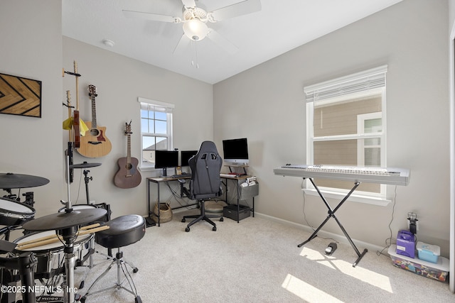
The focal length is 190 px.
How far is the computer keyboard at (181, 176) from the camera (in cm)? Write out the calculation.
Edge pixels: (171, 176), (191, 176)
Real span ≈ 38.0 cm
Apparent span = 191 - 171 = 20 px
Depth = focal length × real span / apparent span = 190 × 38.0 / 20 = 361.0 cm
